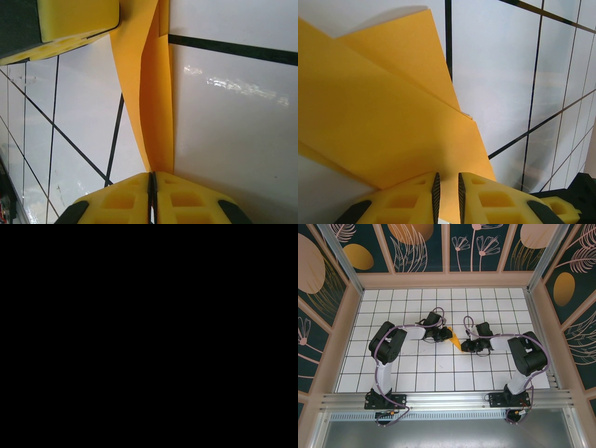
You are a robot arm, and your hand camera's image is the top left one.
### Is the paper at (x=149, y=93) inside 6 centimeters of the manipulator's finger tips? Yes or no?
yes

